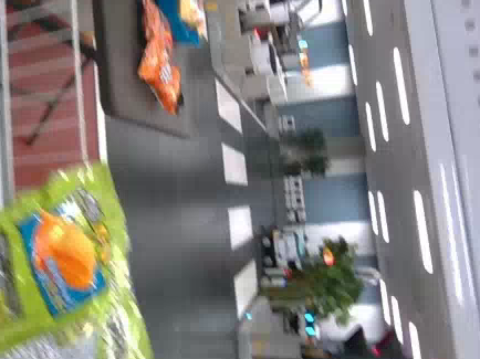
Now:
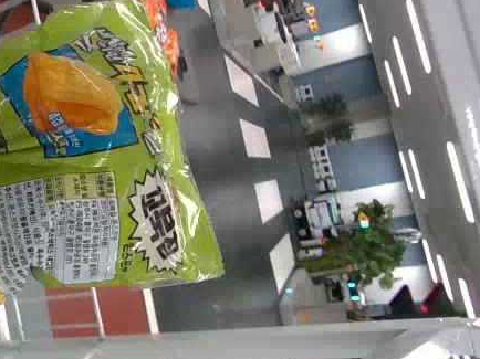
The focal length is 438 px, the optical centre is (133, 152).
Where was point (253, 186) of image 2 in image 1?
[227, 211]
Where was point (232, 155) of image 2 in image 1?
[211, 180]
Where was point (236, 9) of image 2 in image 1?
[232, 35]
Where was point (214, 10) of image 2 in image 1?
[211, 34]
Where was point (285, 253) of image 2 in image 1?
[249, 279]
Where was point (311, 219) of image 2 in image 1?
[278, 248]
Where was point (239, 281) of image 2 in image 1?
[203, 303]
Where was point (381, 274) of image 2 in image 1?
[337, 311]
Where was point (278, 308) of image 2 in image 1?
[235, 335]
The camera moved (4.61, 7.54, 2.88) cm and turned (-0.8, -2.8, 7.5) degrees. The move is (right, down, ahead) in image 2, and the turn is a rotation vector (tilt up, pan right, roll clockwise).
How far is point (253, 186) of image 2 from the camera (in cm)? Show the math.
In image 1: (227, 211)
Lens distortion: small
Corrected for the turn = (227, 211) rotated by (0.8, 2.8, -7.5) degrees = (256, 191)
Parallax in y = 191 - 186 = 5 px, too small to triangulate
Depth ≈ 578.9 cm
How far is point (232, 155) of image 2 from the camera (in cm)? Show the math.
In image 1: (211, 180)
Lens distortion: small
Corrected for the turn = (211, 180) rotated by (0.8, 2.8, -7.5) degrees = (236, 162)
Parallax in y = 162 - 155 = 7 px, too small to triangulate
Depth ≈ 518.3 cm
